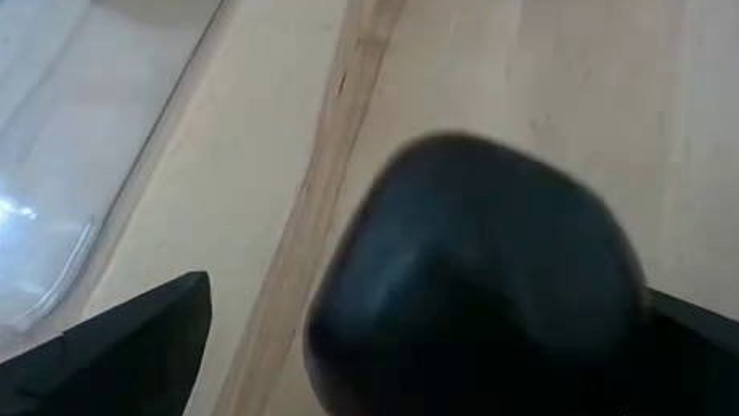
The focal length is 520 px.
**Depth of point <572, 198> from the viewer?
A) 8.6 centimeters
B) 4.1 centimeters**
A) 8.6 centimeters

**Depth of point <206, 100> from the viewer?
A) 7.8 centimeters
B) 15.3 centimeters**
B) 15.3 centimeters

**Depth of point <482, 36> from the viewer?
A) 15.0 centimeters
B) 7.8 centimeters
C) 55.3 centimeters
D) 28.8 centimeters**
A) 15.0 centimeters

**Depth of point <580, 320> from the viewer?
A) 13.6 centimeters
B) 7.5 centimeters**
B) 7.5 centimeters

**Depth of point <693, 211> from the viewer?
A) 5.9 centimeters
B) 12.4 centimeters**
B) 12.4 centimeters

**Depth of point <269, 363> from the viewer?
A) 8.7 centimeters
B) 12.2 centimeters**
B) 12.2 centimeters

